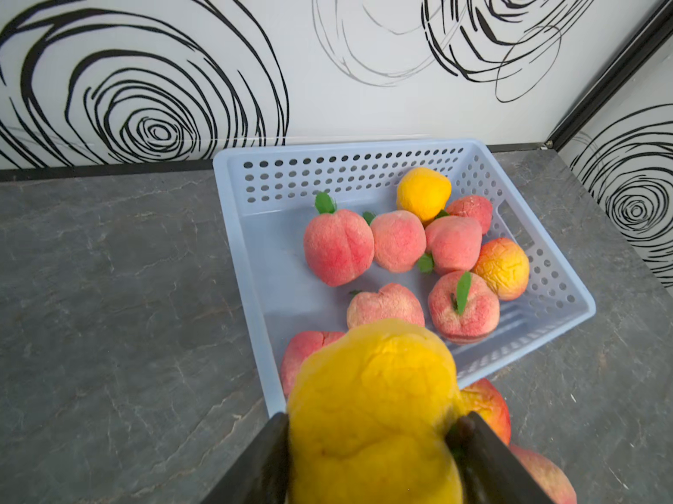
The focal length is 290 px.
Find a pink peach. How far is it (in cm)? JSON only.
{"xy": [467, 327], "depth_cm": 28.7}
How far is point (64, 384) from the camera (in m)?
0.22
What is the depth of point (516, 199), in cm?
36.7
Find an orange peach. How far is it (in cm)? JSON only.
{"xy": [395, 302], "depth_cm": 26.6}
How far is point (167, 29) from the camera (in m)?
0.28
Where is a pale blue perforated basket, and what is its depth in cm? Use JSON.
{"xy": [269, 180], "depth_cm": 30.7}
